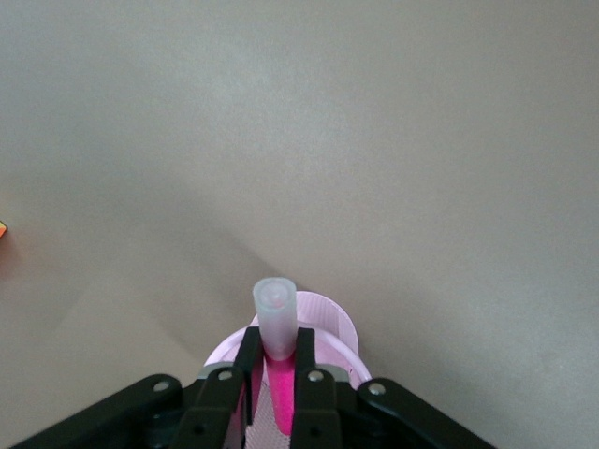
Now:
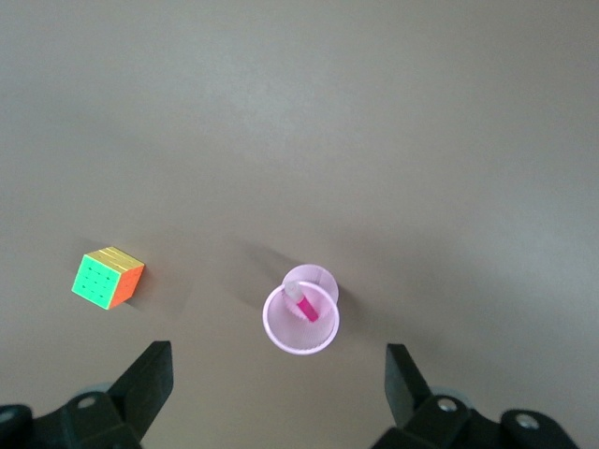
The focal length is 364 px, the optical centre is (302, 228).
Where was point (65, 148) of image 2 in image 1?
out of view
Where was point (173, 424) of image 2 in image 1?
out of view
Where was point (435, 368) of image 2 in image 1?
out of view
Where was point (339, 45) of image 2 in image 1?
out of view
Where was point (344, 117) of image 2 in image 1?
[441, 34]
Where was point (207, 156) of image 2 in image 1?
[172, 52]
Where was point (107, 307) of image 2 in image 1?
out of view
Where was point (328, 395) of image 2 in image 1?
out of view
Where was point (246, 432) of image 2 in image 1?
out of view
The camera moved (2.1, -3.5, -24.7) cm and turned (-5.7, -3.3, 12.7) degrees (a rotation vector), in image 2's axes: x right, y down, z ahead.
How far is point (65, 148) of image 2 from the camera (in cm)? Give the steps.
Match in image 1: out of view, so can't triangulate
Estimated depth ≈ 53.9 cm
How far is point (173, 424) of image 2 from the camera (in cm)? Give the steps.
Match in image 1: out of view, so can't triangulate
Estimated depth ≈ 58.1 cm
